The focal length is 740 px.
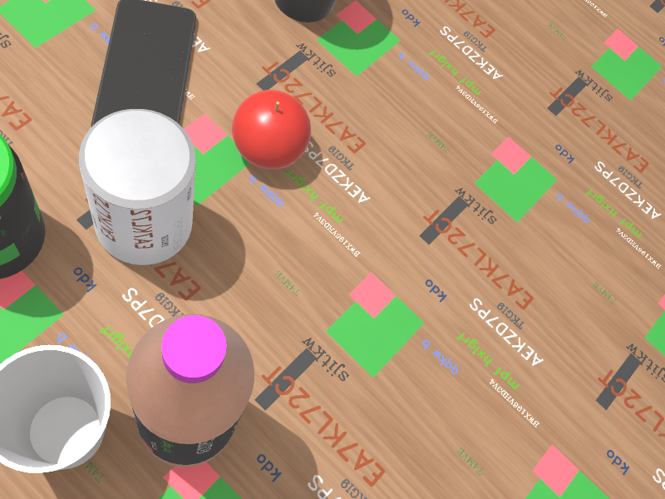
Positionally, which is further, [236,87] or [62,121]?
[236,87]

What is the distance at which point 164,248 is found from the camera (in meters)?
0.543

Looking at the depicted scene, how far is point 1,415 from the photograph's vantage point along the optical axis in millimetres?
450

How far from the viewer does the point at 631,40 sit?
75.5 cm

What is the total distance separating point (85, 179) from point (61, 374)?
127mm

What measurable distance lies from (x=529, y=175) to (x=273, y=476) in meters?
0.347

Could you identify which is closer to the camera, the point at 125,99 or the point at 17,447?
the point at 17,447

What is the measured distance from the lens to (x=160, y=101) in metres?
0.613

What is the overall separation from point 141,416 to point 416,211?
1.053ft

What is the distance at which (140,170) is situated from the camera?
0.476m

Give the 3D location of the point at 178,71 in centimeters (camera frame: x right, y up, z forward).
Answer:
(-13.1, 15.1, 62.7)

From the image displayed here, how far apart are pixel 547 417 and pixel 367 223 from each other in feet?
0.693

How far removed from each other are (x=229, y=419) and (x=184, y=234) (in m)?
0.198

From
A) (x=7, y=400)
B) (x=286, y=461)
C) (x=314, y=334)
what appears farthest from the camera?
(x=314, y=334)

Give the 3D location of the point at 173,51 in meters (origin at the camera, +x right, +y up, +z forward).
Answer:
(-0.136, 0.169, 0.634)

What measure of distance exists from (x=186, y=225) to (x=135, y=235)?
4.6 cm

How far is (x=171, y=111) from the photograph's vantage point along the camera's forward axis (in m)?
0.612

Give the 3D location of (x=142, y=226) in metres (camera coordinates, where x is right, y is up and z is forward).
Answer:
(-0.128, 0.015, 0.496)

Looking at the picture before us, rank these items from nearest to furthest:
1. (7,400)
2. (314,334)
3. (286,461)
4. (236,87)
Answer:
(7,400), (286,461), (314,334), (236,87)

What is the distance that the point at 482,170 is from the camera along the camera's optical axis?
66.0cm

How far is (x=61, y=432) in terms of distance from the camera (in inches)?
19.96

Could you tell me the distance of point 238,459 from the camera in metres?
0.527
